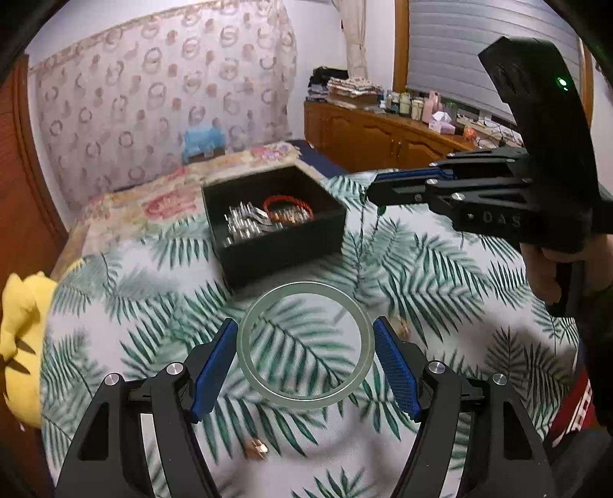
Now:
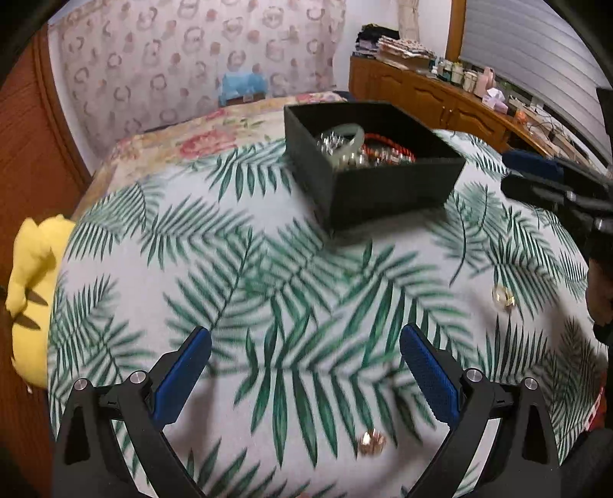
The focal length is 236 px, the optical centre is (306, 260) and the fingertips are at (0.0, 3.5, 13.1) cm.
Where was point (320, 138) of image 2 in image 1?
[229, 212]
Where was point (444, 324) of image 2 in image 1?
[322, 357]
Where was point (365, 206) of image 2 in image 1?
[260, 267]
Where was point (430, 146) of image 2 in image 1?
[325, 201]
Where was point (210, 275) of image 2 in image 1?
[150, 327]
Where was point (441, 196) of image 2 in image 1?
[333, 245]
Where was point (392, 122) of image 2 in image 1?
[298, 183]
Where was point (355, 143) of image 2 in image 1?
[260, 211]
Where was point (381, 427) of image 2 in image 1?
[264, 436]
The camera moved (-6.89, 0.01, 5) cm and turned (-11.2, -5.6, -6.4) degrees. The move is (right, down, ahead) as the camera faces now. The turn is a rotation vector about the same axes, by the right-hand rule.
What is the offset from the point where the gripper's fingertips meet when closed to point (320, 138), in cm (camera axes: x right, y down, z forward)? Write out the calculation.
Same point in image 1: (229, 212)
Lens distortion: too large to triangulate
Depth ≈ 20.9 cm
Right of the camera ≈ 1.4 cm
Down from the camera ≈ -11.9 cm
From the fingertips = (right, down, depth) - fingertips = (1.4, -11.9, 20.9) - (0.0, 3.5, 13.1) = (1.4, -15.4, 7.8) cm
Would the fingertips close on that exact spot? no
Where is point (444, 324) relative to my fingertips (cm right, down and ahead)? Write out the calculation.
Same point in image 1: (322, 357)
Lens distortion: too large to triangulate
Depth ≈ 13.6 cm
Right of the camera ≈ 9.4 cm
Down from the camera ≈ 4.3 cm
From the fingertips = (right, down, depth) - fingertips = (9.4, 4.3, 13.6) - (0.0, 3.5, 13.1) = (9.4, 0.8, 0.5) cm
Would the fingertips close on that exact spot? no
